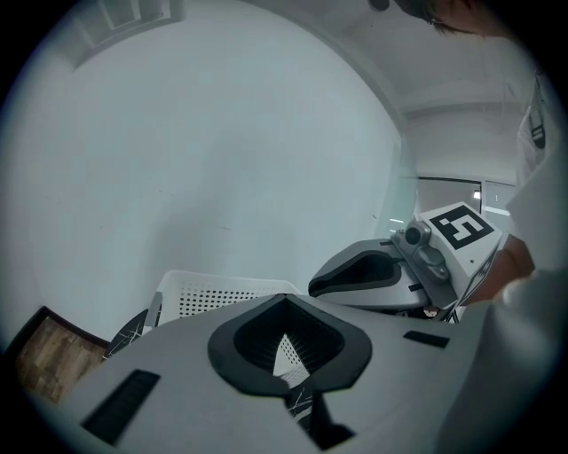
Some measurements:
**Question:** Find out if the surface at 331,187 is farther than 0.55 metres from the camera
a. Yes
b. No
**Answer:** a. Yes

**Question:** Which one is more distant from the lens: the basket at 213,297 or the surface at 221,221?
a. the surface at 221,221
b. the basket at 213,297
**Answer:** a. the surface at 221,221

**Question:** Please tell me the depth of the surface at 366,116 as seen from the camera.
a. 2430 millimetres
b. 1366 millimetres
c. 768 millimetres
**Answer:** c. 768 millimetres

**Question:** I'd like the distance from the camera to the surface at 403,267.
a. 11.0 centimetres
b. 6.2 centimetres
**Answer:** a. 11.0 centimetres

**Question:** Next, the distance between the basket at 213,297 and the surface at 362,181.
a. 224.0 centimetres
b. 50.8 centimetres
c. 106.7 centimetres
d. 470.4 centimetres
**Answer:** c. 106.7 centimetres

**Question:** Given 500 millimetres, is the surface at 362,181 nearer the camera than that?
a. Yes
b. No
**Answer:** b. No

